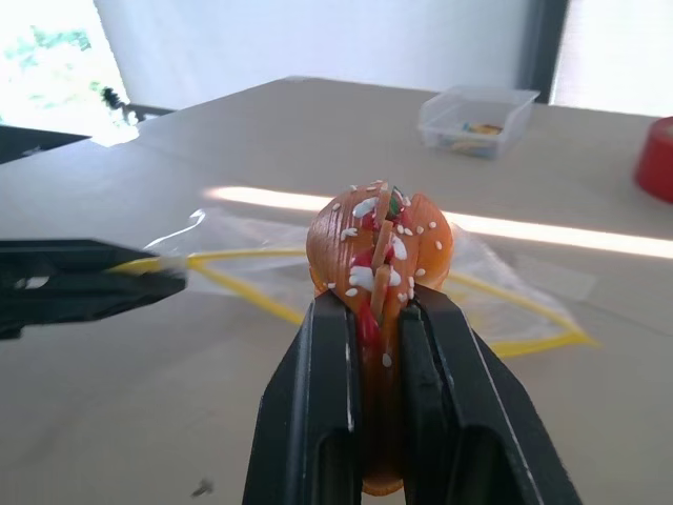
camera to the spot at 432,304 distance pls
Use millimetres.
75 millimetres
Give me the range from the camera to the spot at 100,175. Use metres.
0.488 metres
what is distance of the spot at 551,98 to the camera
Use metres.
0.771 metres
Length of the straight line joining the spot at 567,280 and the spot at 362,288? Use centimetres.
23.9 centimetres
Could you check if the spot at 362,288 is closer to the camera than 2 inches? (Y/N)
N
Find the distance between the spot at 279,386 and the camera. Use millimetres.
63 millimetres
